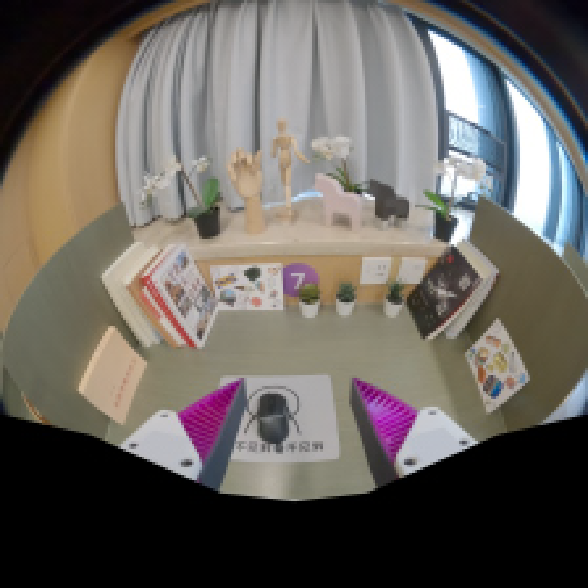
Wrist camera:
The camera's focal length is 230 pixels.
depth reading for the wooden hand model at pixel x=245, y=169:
20.4 in.
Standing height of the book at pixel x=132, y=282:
9.0 in.
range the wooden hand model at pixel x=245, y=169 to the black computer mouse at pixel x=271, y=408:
22.0 in.
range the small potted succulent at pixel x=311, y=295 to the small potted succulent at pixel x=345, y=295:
3.7 in.
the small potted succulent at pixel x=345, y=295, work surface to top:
3.6 in.
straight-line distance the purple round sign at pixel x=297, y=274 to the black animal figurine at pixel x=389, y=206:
12.9 in.
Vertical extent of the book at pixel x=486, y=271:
9.2 in.
